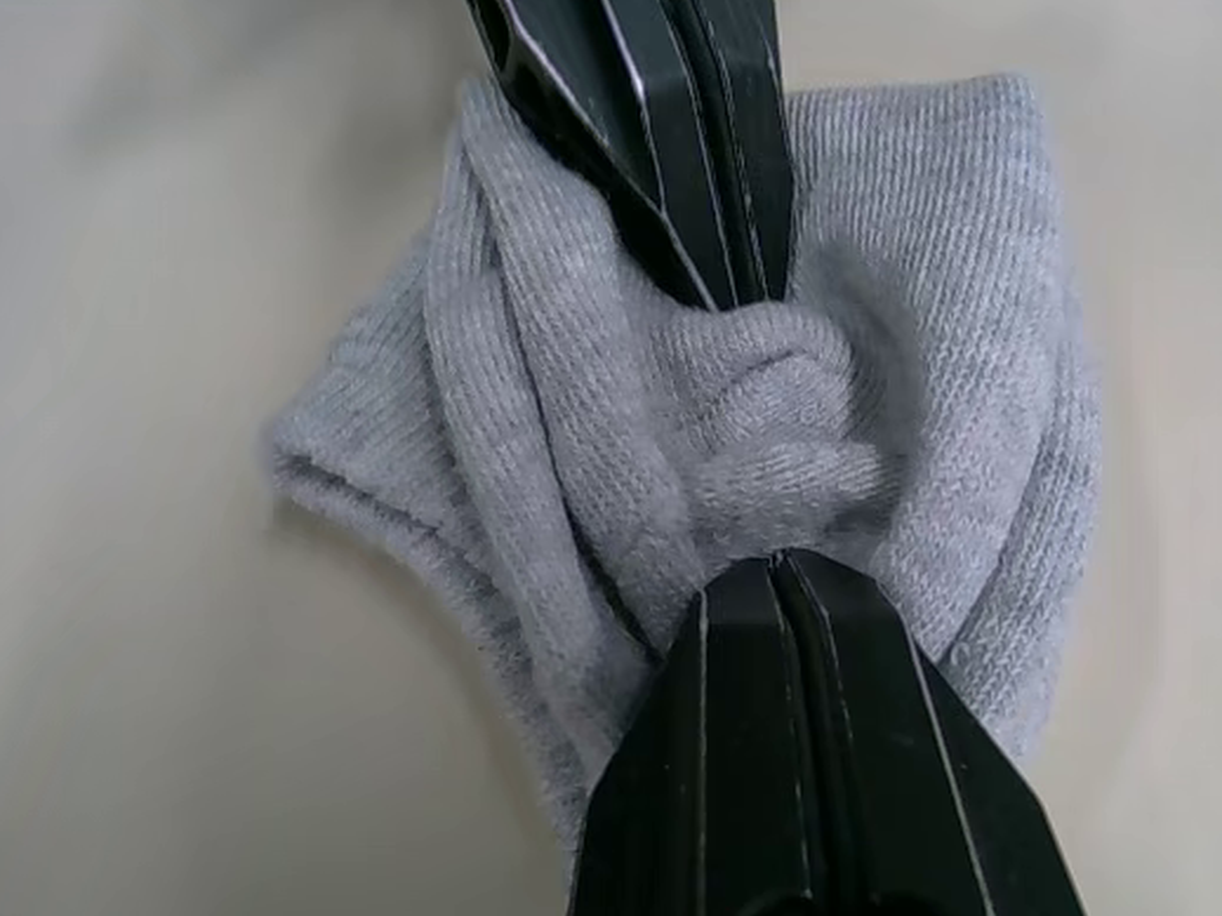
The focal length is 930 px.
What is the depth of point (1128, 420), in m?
0.115
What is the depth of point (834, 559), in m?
0.085
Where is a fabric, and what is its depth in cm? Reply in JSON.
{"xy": [566, 443], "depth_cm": 9.4}
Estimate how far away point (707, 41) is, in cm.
10.7
